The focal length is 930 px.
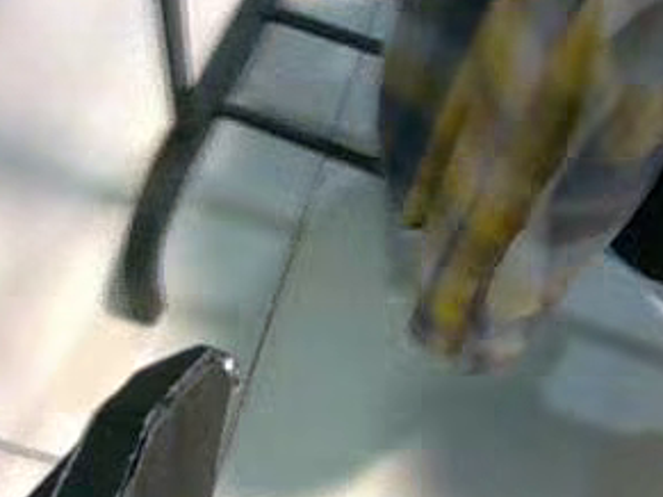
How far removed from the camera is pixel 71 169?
825mm

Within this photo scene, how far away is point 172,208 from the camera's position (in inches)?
26.70

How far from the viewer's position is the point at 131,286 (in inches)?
27.41

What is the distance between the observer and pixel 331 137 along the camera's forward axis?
838mm

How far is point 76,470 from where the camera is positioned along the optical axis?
0.083 metres

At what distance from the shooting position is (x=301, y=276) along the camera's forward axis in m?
0.792

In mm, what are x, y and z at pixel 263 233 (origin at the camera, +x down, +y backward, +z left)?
(-13, -804, 57)

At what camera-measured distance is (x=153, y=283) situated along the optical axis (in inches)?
28.23

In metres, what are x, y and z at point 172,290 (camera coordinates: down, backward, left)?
(0.034, -0.775, 0.129)

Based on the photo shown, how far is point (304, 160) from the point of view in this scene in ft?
2.726

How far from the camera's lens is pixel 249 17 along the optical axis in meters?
0.721

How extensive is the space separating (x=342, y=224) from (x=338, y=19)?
21.6 cm

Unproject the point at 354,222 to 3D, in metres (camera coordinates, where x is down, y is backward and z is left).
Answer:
(-0.023, -0.814, -0.021)

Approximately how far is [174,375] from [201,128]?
0.585 meters
